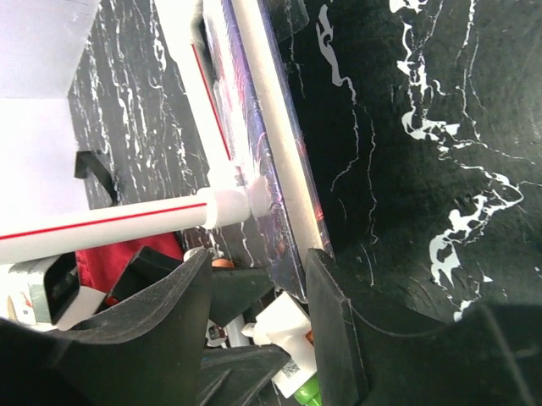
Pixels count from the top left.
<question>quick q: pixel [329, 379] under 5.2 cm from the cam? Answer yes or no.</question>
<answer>No</answer>
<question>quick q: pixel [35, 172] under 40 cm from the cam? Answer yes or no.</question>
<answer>No</answer>
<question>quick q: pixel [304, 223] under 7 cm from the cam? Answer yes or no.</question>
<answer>No</answer>
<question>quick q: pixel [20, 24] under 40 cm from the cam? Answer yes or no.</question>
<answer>No</answer>
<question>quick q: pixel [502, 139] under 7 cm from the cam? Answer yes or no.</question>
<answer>No</answer>
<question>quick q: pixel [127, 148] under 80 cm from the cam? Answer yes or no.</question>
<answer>Yes</answer>
